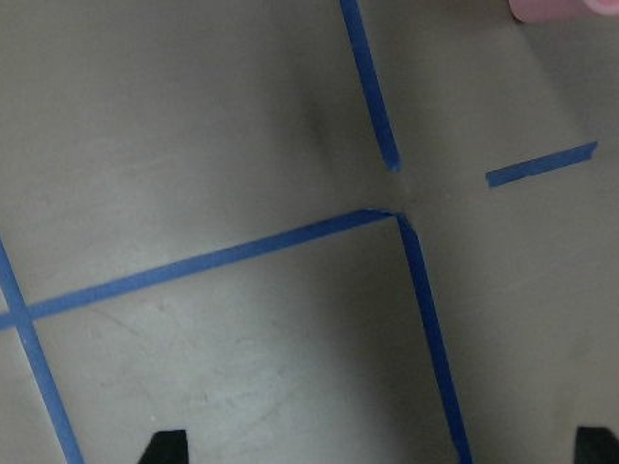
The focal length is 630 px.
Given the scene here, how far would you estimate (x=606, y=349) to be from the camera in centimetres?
41.6

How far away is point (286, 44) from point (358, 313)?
0.562 feet

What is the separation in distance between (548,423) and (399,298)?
5.43 inches

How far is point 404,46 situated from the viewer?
0.370 m

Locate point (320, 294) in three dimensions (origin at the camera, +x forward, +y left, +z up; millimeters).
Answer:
(398, -7, -39)

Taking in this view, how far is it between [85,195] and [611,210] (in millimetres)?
327

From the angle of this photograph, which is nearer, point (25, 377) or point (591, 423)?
point (25, 377)

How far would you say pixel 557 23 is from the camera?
14.67 inches

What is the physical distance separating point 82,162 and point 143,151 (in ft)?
0.118

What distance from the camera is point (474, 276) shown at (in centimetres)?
40.1

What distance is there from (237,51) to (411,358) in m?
0.220

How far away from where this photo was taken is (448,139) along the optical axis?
38.3 centimetres

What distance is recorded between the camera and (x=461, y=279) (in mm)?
401

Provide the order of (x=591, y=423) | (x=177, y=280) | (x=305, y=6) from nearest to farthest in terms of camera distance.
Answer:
1. (x=305, y=6)
2. (x=177, y=280)
3. (x=591, y=423)

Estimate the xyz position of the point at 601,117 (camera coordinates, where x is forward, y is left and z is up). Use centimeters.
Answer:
(38.5, -18.3, 7.1)

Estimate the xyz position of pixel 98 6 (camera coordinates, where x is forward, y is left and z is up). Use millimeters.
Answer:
(358, 119, 128)

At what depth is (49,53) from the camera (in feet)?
1.185

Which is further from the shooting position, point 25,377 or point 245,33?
point 25,377

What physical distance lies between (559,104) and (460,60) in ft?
0.226

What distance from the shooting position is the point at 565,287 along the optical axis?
40.6cm

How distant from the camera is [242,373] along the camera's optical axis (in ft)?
1.329

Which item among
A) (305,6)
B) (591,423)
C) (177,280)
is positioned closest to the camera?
(305,6)

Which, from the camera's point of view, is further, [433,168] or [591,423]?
[591,423]
